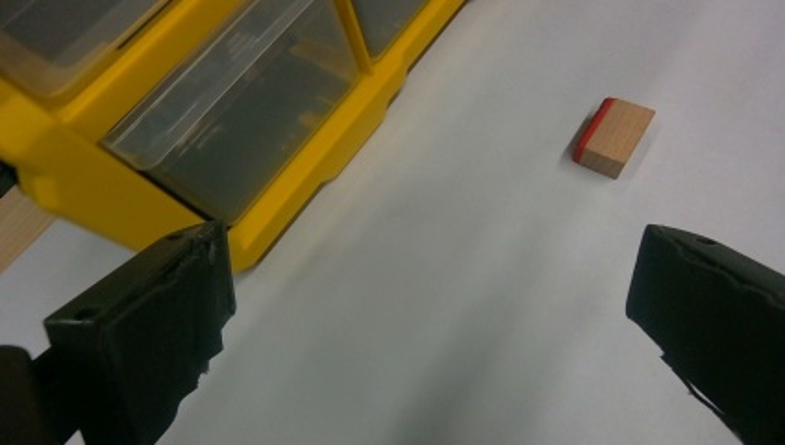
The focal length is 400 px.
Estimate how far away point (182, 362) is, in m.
0.069
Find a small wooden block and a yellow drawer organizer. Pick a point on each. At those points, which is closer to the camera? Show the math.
Small wooden block: at (610, 141), depth ≈ 19.5 cm
Yellow drawer organizer: at (80, 182), depth ≈ 12.4 cm
Depths: 12.4 < 19.5
Closer to the camera: yellow drawer organizer
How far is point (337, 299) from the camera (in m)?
0.207
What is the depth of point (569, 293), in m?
0.185
